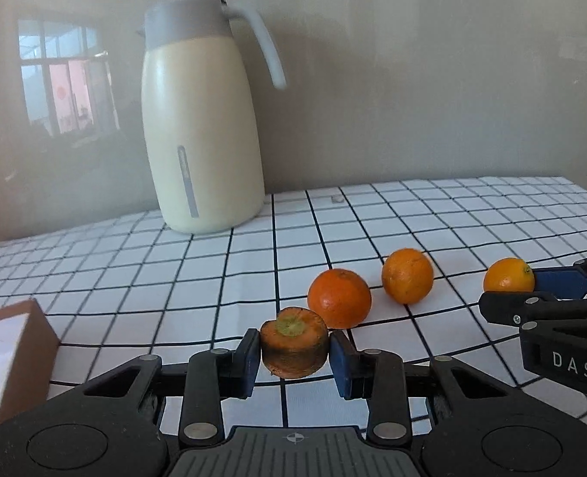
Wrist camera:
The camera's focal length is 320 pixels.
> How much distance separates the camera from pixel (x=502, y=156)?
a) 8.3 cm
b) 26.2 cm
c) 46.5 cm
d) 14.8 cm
c
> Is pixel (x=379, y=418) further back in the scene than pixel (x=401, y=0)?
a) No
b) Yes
a
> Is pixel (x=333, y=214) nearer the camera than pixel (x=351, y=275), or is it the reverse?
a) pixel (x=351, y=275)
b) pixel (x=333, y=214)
a
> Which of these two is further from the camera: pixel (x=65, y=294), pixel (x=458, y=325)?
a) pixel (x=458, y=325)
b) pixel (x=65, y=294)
b
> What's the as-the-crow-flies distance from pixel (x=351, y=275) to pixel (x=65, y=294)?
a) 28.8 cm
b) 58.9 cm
a
